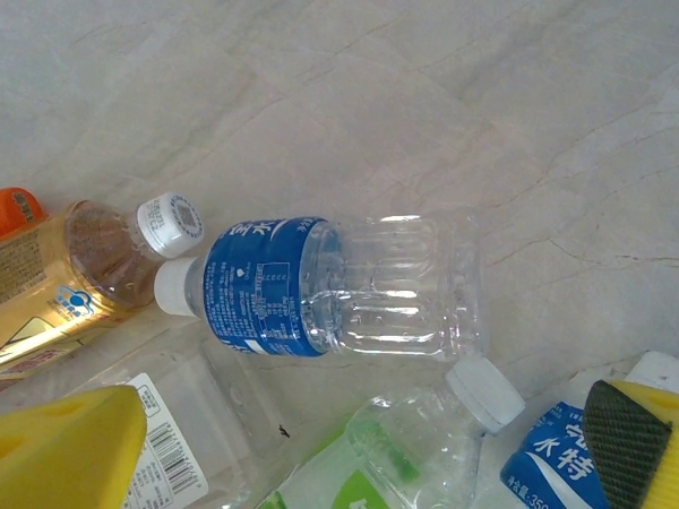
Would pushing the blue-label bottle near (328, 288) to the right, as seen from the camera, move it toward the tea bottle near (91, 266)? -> no
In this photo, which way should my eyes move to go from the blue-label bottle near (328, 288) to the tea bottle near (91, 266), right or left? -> left
